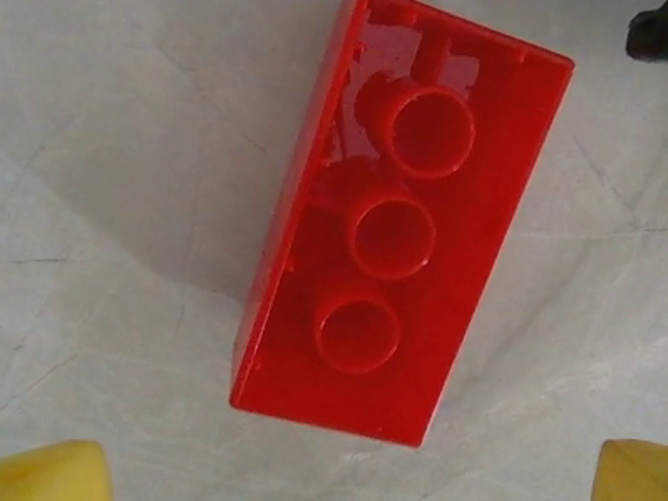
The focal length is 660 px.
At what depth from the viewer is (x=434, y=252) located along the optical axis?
99 mm

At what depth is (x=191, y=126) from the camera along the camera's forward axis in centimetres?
10.8

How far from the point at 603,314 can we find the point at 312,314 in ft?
0.21

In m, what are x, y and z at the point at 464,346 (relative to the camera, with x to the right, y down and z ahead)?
(0.025, 0.018, 0.128)

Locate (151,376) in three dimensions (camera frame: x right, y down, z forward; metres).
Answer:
(-0.033, 0.023, 0.122)

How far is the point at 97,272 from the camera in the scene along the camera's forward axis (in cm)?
11.5

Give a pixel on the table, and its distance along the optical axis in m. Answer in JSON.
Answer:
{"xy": [39, 158], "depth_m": 0.107}

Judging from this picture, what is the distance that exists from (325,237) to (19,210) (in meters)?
0.05

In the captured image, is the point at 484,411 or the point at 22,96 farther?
the point at 484,411

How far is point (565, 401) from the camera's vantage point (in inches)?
5.30

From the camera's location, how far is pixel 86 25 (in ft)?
0.33

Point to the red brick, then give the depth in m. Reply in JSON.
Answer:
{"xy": [399, 216], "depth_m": 0.095}

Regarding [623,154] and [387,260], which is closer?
[387,260]

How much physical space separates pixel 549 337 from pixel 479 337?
0.01m

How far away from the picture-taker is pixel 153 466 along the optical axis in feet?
0.42

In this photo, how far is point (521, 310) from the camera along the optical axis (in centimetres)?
12.7

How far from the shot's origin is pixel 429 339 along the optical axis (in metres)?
0.10

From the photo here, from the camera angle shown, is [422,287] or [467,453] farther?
[467,453]
